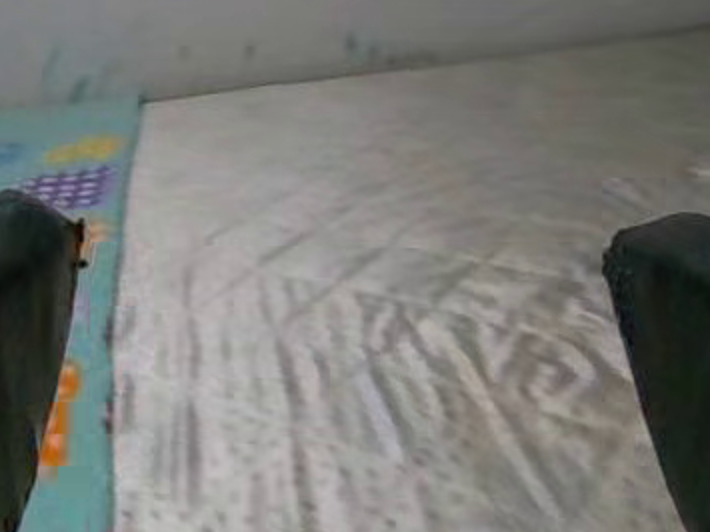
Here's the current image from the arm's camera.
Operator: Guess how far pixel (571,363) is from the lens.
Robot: 60.3cm
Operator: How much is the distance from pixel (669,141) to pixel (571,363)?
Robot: 50.5cm
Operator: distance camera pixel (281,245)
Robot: 81.5cm
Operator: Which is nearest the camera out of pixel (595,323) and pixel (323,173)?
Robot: pixel (595,323)
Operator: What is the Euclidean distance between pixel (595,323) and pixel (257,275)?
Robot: 30.0cm
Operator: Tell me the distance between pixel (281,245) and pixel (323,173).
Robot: 19.6cm
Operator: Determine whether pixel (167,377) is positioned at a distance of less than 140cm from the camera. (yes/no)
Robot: yes
